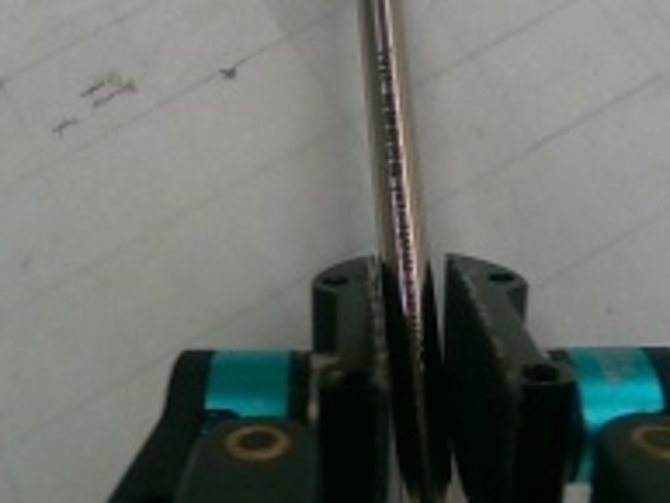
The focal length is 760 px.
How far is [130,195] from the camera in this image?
12.2cm

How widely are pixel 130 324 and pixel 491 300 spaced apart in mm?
58

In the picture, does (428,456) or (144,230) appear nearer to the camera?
(428,456)

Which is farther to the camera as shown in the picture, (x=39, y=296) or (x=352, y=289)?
(x=39, y=296)

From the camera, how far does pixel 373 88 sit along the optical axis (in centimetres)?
11.3

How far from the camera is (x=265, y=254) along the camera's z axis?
0.118 metres

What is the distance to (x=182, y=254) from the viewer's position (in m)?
0.118

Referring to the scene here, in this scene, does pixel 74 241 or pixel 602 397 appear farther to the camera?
pixel 74 241

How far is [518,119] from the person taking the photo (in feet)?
0.402

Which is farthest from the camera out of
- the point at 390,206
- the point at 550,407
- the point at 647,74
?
the point at 647,74

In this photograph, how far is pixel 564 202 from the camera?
0.117 metres

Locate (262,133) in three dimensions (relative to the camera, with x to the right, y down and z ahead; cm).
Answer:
(-1.2, -1.9, 12.5)

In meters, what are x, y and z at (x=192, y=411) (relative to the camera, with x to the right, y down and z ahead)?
(-0.014, 0.016, 0.076)

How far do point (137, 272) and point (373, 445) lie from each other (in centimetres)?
6.0

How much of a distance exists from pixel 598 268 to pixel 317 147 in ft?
0.156

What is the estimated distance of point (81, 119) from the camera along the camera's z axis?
0.128 metres

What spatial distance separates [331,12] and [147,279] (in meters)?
0.055

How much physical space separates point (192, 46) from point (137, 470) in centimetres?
8.2

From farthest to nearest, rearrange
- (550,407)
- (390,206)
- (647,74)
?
(647,74)
(390,206)
(550,407)

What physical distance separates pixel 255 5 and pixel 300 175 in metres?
0.034

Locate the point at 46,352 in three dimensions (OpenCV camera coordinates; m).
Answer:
(-0.044, 0.016, 0.115)

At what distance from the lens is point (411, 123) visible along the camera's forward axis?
0.382 feet

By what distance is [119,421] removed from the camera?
11.0 centimetres
